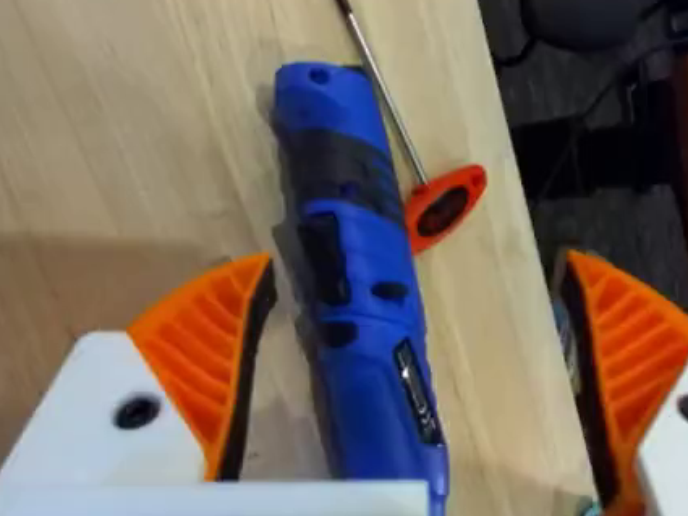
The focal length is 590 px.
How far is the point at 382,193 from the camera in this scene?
234 millimetres

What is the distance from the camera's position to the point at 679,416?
112 mm

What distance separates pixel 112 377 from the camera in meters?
0.133

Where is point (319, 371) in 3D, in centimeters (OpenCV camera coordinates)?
(-1.0, 4.9, 26.0)

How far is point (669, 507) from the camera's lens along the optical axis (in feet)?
0.316

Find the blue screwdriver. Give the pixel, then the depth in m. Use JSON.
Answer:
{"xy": [352, 334], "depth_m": 0.215}

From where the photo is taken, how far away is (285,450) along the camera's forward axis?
0.814ft

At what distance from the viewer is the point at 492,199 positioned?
0.338 meters

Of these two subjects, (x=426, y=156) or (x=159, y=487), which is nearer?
(x=159, y=487)

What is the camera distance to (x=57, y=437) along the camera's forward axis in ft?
0.390

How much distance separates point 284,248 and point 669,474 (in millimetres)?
177

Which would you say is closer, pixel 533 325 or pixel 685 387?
pixel 685 387

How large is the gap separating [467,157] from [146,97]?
0.570ft

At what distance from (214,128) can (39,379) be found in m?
0.106

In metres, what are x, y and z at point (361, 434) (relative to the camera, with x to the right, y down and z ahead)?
(0.007, 0.063, 0.210)

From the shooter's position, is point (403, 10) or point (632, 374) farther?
point (403, 10)

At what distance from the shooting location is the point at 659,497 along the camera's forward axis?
0.098m

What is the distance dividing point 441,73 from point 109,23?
0.169 meters
